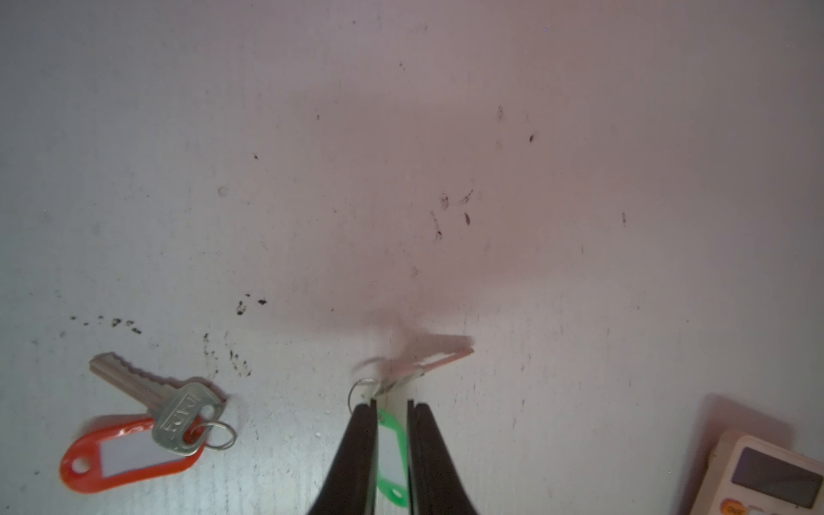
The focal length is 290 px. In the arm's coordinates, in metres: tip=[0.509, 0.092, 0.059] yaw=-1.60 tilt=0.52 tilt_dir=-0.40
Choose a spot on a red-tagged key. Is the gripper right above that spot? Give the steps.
Red-tagged key: pixel (116, 456)
Where the gripper would land: (381, 371)
Offset right in the picture ~ -0.109 m
Offset up in the picture ~ -0.026 m
Picture right, in the arm's axes = (cos(yaw), sin(yaw)) = (cos(-1.60), sin(-1.60)) = (-0.029, -1.000)
Picture up, in the arm's axes = (-sin(yaw), cos(yaw)) = (1.000, -0.029)
Move = offset right * picture right + offset up * picture up = -0.109 * (-0.029, -1.000) + (-0.026) * (1.000, -0.029) = (-0.023, 0.110) m
Goal = tip + move = (0.509, 0.092) + (-0.023, 0.110) = (0.486, 0.202) m
Length of the move = sqrt((-0.023)**2 + 0.110**2) = 0.112 m
Lined up (within 0.02 m)? 0.112 >= 0.02, so no
